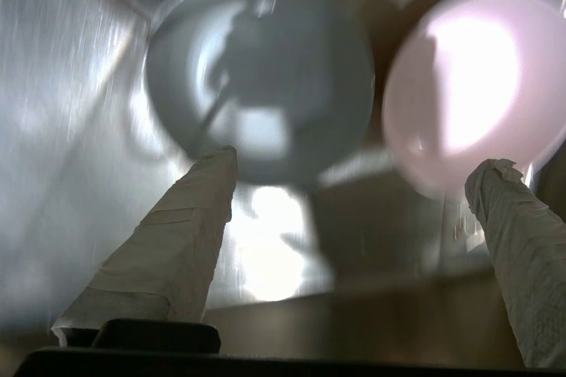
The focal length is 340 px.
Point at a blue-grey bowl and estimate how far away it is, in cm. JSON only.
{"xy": [262, 90], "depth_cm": 23.9}
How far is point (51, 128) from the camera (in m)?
0.22
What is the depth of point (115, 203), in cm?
25.4
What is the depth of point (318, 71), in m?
0.24
